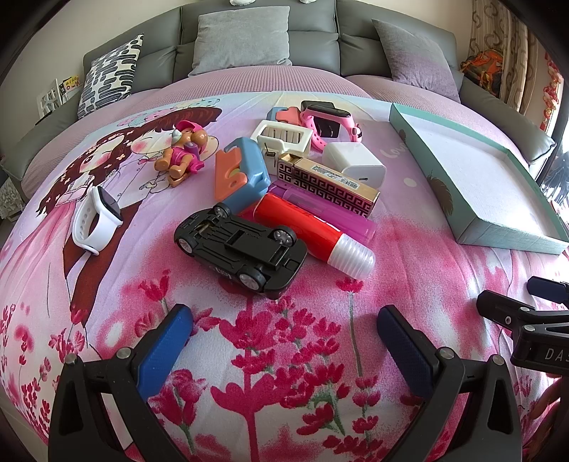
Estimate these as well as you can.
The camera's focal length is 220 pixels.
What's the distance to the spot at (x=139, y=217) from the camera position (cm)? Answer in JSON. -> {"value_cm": 14.6}
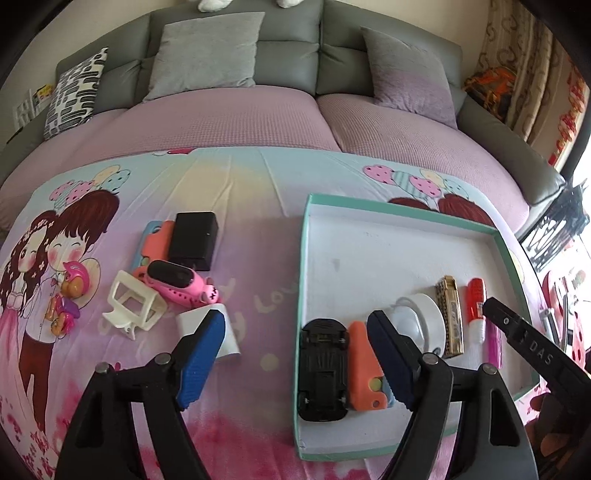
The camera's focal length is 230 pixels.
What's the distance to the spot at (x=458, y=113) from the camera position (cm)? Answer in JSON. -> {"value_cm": 72.7}
